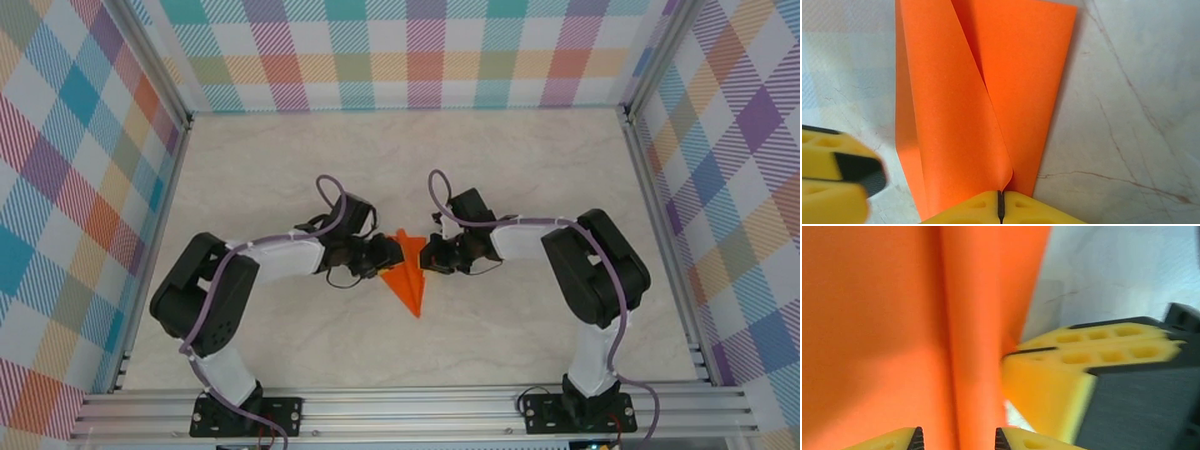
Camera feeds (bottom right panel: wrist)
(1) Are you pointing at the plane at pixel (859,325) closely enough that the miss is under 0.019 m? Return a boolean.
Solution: False
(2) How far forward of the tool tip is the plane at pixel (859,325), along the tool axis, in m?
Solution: About 0.018 m.
